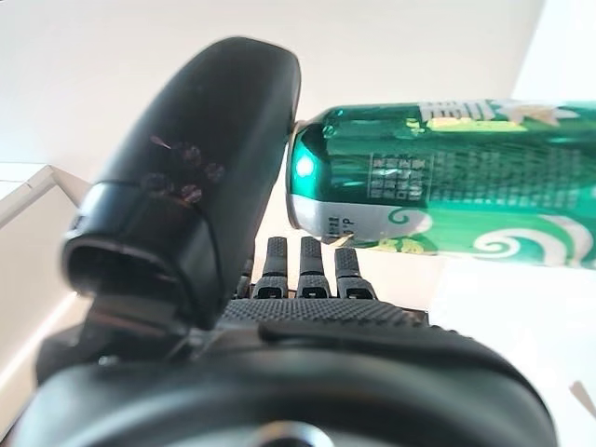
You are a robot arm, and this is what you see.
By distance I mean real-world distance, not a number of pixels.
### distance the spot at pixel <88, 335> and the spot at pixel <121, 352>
0.3 in

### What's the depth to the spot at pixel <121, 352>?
2.1 in

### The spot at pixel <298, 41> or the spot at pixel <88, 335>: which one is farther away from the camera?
the spot at pixel <298, 41>

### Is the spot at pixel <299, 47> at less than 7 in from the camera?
no

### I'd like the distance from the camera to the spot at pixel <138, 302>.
2.1 in

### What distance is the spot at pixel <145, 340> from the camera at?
2.1 in

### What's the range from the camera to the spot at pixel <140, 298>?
2.1 in

